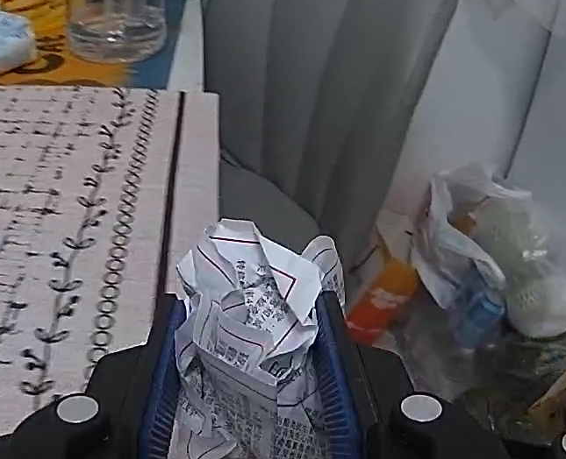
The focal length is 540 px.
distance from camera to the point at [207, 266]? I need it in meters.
Approximately 0.12 meters.

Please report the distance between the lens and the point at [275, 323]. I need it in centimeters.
Close to 12 centimeters.

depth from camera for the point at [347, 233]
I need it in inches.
It's 29 inches away.

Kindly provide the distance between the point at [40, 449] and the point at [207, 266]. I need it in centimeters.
About 6 centimeters apart.

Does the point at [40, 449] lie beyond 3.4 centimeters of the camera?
Yep

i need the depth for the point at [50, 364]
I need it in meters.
0.25 meters.

